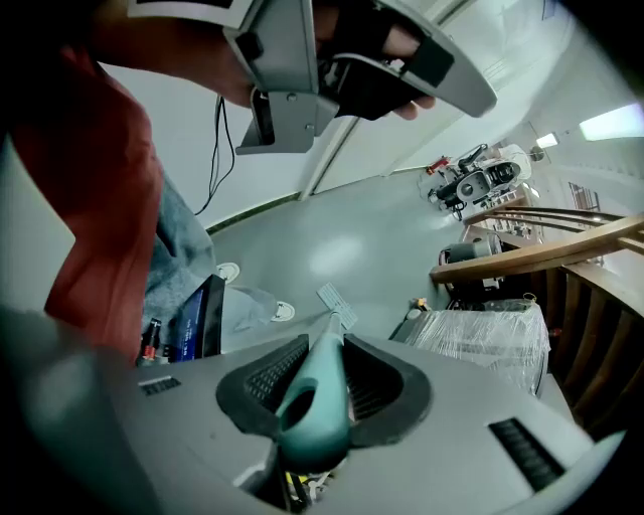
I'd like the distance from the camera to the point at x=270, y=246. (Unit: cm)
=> Approximately 109.7cm
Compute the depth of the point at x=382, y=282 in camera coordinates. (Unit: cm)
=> Approximately 141.8cm
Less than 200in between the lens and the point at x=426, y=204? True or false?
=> True
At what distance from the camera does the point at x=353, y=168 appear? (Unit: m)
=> Approximately 1.206m
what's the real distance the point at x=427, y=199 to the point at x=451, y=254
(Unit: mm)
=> Approximately 1023mm
